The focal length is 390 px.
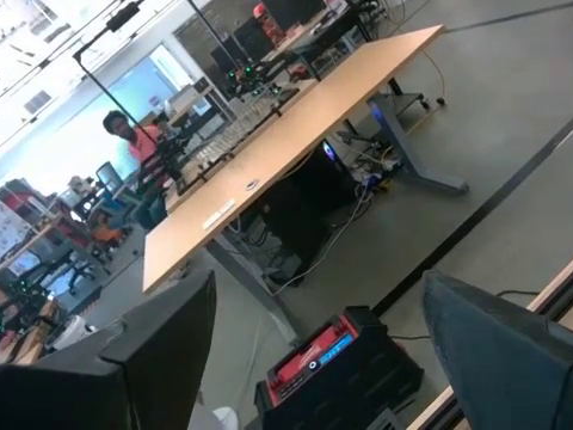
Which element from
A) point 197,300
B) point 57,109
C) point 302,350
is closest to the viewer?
point 197,300

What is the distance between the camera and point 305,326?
2096 millimetres

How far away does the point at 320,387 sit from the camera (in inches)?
49.89

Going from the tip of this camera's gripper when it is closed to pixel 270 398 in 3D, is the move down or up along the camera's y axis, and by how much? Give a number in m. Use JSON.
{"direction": "down", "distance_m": 0.599}

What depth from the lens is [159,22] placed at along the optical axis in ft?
12.540

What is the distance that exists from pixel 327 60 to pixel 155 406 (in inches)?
113.78

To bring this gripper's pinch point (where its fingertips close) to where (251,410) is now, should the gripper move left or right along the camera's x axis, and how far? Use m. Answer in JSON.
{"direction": "left", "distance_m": 0.184}

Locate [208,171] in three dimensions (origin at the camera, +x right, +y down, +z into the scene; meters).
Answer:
(-0.481, -0.267, 2.380)

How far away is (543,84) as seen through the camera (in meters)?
2.339

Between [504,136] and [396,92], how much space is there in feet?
4.075

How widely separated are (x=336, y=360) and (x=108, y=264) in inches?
159.99

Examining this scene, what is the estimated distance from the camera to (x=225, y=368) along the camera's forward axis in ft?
7.386

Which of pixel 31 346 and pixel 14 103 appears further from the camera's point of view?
pixel 14 103

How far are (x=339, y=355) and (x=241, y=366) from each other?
1088 millimetres

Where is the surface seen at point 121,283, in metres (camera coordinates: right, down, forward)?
(-1.805, 0.750, 4.193)

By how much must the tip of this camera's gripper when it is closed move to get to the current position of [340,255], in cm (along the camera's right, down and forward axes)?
(32.2, 22.5, 225.7)

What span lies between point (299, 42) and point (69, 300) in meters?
3.766

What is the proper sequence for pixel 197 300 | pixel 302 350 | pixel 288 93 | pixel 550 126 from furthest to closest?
pixel 288 93, pixel 550 126, pixel 302 350, pixel 197 300

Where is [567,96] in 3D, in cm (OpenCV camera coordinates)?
(156.6, -66.1, 214.2)

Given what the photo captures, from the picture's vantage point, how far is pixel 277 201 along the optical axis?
232.0 centimetres

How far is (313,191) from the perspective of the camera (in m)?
2.634

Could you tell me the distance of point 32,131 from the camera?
4.029m

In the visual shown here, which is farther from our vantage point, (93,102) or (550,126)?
(93,102)

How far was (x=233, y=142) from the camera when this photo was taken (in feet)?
7.813

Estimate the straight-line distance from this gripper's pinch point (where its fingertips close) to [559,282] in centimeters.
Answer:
52.3

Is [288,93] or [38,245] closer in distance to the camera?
[288,93]

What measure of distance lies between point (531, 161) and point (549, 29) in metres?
1.477
